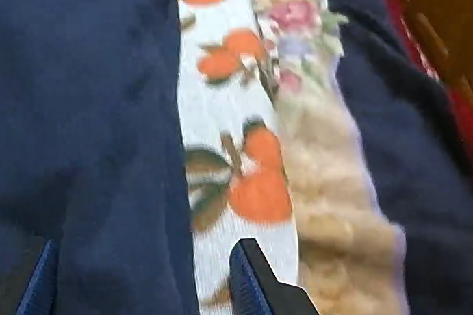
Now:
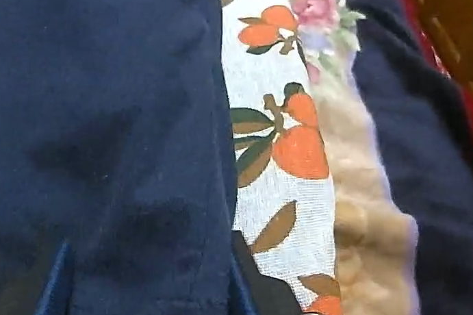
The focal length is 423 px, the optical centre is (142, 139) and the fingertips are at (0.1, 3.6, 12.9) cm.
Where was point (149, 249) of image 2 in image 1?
[96, 313]
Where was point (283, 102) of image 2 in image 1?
[241, 141]
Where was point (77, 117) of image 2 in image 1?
[26, 169]
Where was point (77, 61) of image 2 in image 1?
[31, 104]
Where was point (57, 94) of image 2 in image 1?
[9, 142]
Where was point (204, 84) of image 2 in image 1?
[154, 128]
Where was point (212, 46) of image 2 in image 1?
[166, 80]
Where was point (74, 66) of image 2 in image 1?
[27, 109]
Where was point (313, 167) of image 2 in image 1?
[273, 209]
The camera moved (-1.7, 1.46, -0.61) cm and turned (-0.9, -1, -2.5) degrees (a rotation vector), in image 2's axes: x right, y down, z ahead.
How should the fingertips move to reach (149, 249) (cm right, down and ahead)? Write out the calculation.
Match in image 1: (96, 313)
Lens distortion: too large to triangulate
Depth ~ 11.7 cm
Right of the camera = (x - centre x) * depth / focal length = (149 - 142) * 11.7 / 423 = 0.2 cm
Down from the camera = (y - centre y) * depth / focal length = (249 - 139) * 11.7 / 423 = 3.0 cm
From the fingertips = (right, down, depth) - fingertips = (0.2, 3.0, 11.7) - (0.1, 3.6, 12.9) = (0.1, -0.6, -1.2) cm
If I closed now, would that point be between the fingertips? yes
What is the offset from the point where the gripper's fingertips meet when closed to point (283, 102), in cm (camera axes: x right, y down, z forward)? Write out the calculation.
Match in image 1: (241, 141)
Lens distortion: small
Corrected for the turn = (241, 141) rotated by (0.9, 1, 2.5) degrees = (249, 139)
Shift in y = 139 - 102 = 37 px
Pixels from centre = 139 - 139 = 0 px
Depth = (focal length * move down - pixels from centre * move ahead) / shift = (423 * 1.46 - 0 * (-0.61)) / 37 = (617.58 - 0) / 37 = 617.58 / 37 = 16.7 cm
Right of the camera ~ 5.8 cm
Down from the camera ~ -1.5 cm
From the fingertips = (right, down, depth) - fingertips = (5.8, -1.5, 16.7) - (0.1, 3.6, 12.9) = (5.7, -5.1, 3.8) cm
If I closed now, would that point be between the fingertips? no
